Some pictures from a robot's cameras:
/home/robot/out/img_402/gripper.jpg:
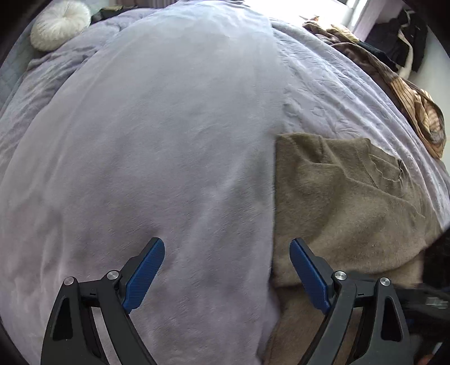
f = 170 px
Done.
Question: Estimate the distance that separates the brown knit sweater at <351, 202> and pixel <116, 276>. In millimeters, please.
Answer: 231mm

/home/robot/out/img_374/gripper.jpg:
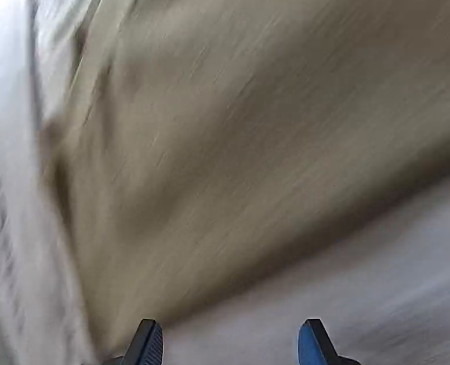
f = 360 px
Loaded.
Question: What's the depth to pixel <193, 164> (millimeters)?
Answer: 166mm

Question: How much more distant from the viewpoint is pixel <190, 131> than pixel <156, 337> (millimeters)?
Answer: 61mm

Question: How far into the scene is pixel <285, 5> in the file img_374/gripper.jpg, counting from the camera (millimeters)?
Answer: 119mm

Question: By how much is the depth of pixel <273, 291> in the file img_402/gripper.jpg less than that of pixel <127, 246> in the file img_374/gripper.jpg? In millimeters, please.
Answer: 87mm

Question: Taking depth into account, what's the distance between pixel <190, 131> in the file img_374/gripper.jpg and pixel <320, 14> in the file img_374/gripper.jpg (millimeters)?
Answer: 83mm

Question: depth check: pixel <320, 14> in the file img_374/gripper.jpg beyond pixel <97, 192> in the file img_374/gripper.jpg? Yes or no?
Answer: no

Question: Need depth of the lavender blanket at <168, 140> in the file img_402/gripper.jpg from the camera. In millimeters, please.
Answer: 173mm

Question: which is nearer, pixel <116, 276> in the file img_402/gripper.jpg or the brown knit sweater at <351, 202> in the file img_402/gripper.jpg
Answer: pixel <116, 276> in the file img_402/gripper.jpg

